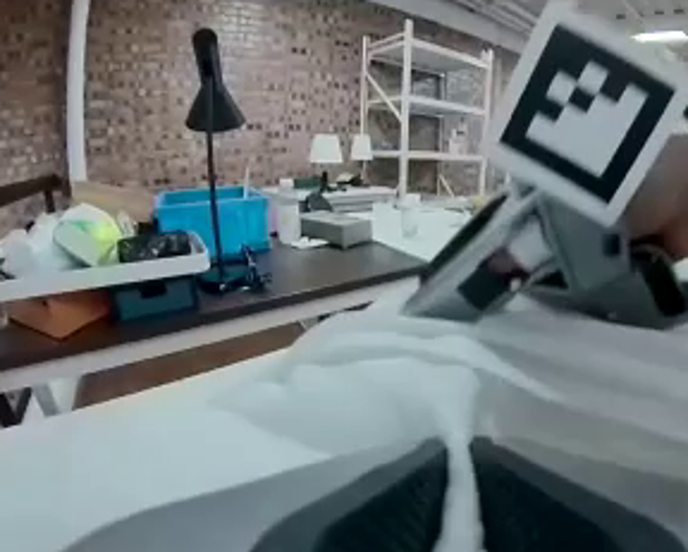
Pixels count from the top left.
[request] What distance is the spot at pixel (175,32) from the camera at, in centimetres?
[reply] 223.8
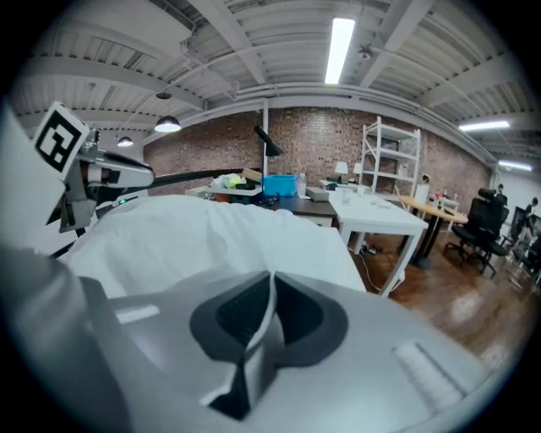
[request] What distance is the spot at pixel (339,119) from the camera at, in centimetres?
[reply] 216.8
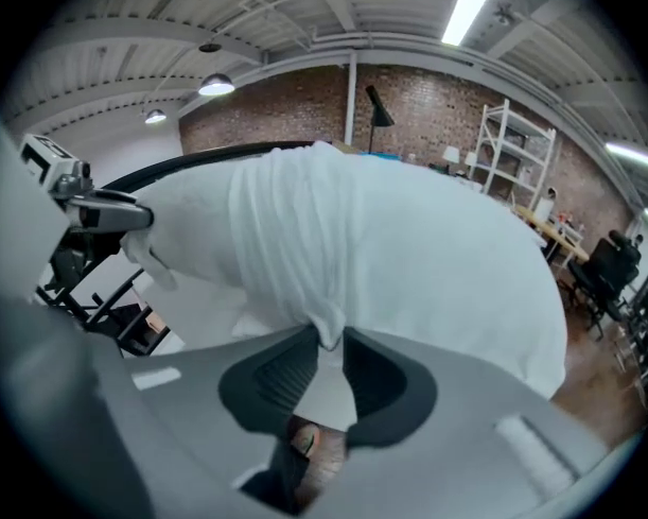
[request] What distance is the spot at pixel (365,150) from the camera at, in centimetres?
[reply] 232.6
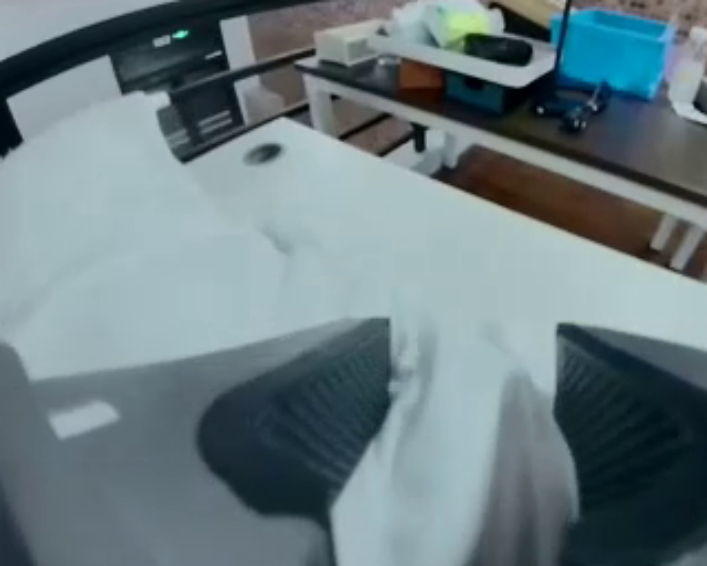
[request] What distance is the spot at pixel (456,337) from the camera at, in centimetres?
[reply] 26.5
